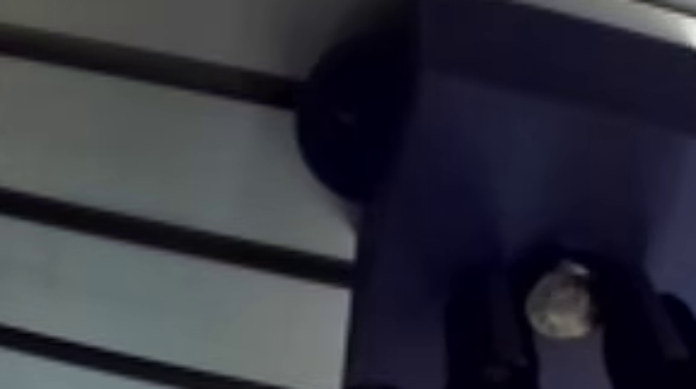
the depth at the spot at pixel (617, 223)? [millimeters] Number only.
172
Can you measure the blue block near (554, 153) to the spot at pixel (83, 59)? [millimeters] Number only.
137
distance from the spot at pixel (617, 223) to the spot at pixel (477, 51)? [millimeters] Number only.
43
